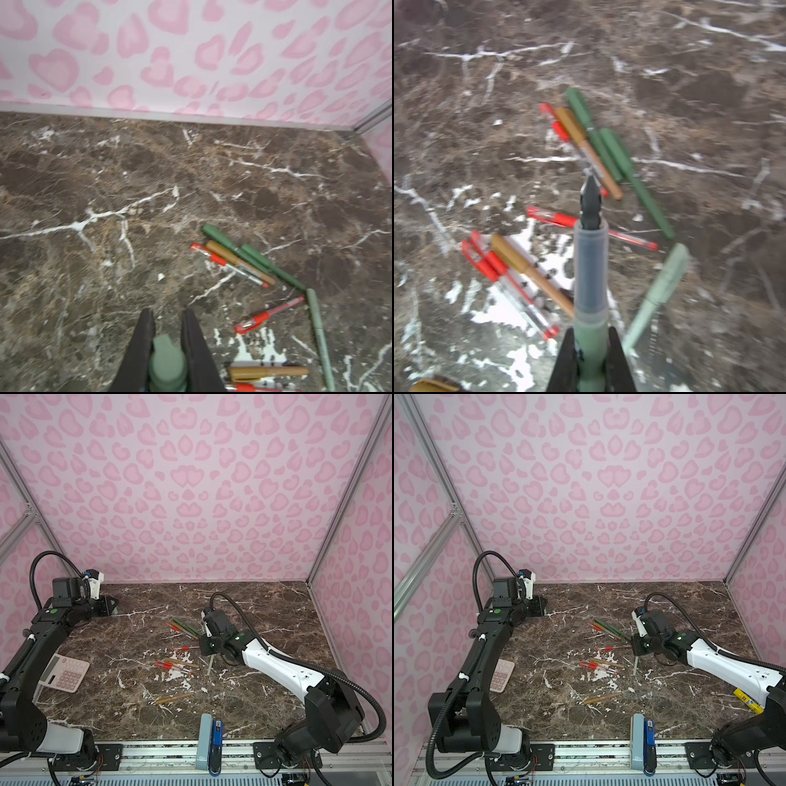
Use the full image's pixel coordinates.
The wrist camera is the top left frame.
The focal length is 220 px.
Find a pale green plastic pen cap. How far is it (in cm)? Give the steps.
Position in the image: (167, 364)
Edges: (149, 362), (185, 362)
Size in pixels = 185 − 149 = 36 px
Real size ≈ 1.1 cm
Depth = focal length × real size ÷ size in pixels = 220 × 1.1 ÷ 36 = 6.7 cm
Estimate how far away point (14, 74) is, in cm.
35.6
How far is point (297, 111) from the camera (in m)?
0.601
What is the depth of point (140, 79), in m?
0.415
